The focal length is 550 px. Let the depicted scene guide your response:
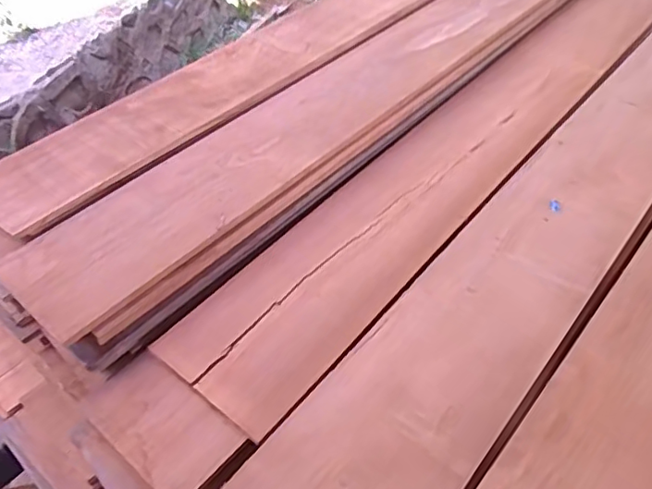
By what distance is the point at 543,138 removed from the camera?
1.01 m

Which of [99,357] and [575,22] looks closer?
[99,357]

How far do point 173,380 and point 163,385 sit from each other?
0.045 feet

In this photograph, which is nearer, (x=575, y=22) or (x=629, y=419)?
(x=629, y=419)

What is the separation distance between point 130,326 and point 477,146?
2.156 feet

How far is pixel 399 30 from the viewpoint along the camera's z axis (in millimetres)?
1199

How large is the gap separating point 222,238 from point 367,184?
0.28 meters

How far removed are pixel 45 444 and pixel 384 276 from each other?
55.7 centimetres

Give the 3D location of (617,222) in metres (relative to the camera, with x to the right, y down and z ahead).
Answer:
(0.440, -0.035, 0.863)

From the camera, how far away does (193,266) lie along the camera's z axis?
29.94 inches

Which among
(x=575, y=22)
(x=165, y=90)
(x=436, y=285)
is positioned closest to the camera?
(x=436, y=285)

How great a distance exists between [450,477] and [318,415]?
0.15m

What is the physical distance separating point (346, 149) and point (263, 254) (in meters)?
0.25

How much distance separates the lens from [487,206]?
34.62 inches

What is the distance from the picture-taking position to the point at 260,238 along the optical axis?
2.717 feet

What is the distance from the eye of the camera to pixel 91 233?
2.563 ft

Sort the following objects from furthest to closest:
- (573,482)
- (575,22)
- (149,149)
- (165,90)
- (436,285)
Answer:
(575,22), (165,90), (149,149), (436,285), (573,482)

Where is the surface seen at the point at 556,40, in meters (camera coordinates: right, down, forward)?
(0.517, -0.463, 1.258)

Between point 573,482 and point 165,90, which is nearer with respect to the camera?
point 573,482

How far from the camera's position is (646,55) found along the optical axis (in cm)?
122.8

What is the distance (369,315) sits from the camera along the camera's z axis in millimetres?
738

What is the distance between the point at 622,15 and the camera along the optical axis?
1.36 meters

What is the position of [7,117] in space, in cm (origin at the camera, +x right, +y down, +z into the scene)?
(-128.5, -51.1, 211.8)
